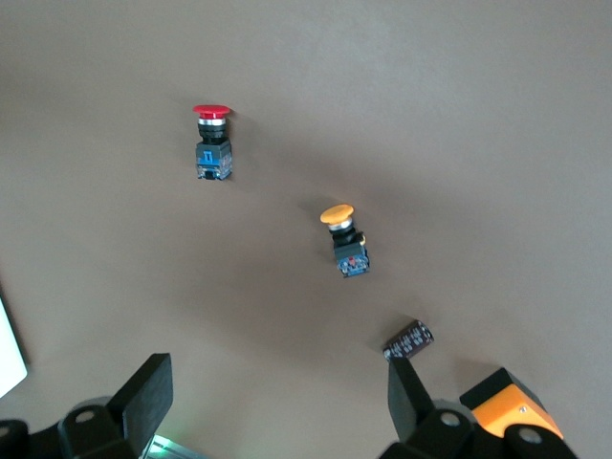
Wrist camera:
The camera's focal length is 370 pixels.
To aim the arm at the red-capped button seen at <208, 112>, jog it 9 centimeters to the left and 16 centimeters up.
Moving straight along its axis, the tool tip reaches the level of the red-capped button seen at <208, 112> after 24 centimeters.
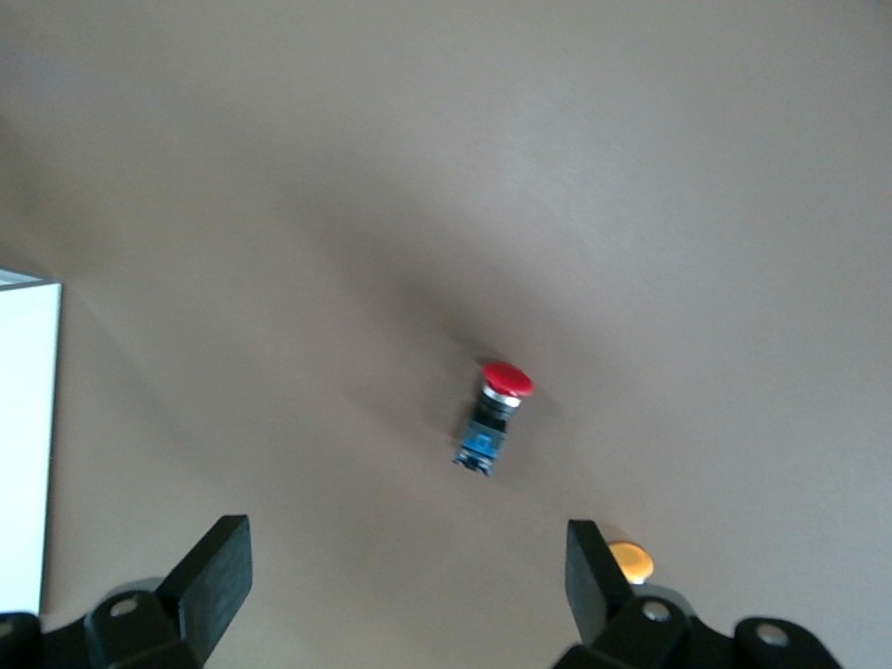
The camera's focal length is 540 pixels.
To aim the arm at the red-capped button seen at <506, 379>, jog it 5 centimeters to the right and 0 centimeters up.
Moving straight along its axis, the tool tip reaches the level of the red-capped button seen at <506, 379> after 23 centimeters.
